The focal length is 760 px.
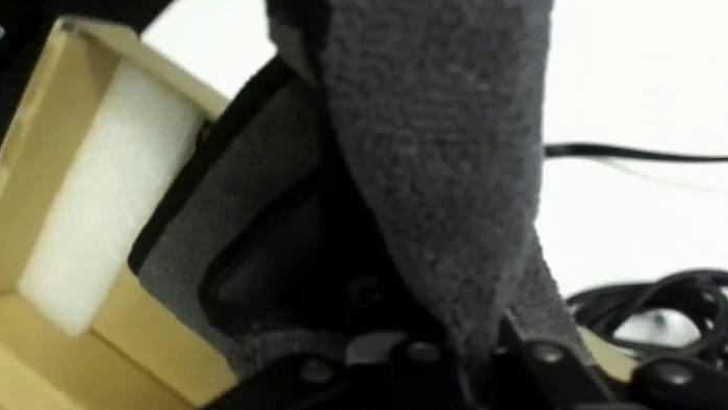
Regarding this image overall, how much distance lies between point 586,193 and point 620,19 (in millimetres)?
85

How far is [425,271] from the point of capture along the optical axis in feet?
0.42

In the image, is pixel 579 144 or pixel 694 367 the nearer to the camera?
pixel 694 367

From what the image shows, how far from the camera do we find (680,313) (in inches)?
12.20

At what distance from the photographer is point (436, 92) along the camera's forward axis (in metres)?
0.12

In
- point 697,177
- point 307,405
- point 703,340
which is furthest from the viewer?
point 697,177

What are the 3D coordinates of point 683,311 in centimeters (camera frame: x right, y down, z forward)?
(12.3, 4.2, 30.6)

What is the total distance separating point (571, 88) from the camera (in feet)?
1.15

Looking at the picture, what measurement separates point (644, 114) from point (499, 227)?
0.807ft

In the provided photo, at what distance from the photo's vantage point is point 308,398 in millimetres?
112

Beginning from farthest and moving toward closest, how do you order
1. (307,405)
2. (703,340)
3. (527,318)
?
1. (703,340)
2. (527,318)
3. (307,405)

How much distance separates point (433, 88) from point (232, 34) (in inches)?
10.62

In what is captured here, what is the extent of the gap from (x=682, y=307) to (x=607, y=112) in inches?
3.60

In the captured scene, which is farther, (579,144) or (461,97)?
(579,144)

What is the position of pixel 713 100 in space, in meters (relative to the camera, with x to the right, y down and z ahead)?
(0.151, -0.045, 0.350)

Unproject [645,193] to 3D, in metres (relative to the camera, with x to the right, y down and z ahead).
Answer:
(0.119, -0.005, 0.337)

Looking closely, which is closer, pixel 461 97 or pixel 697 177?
pixel 461 97

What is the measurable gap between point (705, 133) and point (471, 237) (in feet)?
0.84

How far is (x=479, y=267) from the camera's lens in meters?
0.13

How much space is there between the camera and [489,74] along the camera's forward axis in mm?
121

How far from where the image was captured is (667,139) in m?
0.34

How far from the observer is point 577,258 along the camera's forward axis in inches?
12.92

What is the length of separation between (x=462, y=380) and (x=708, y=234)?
24.8 cm
